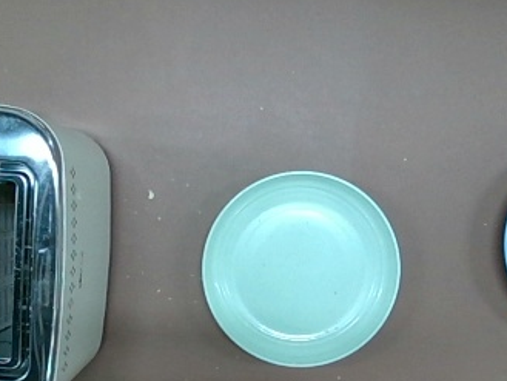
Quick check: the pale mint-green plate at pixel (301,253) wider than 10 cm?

yep

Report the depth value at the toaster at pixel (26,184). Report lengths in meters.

0.441 m

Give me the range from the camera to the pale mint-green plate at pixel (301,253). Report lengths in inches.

24.2 in

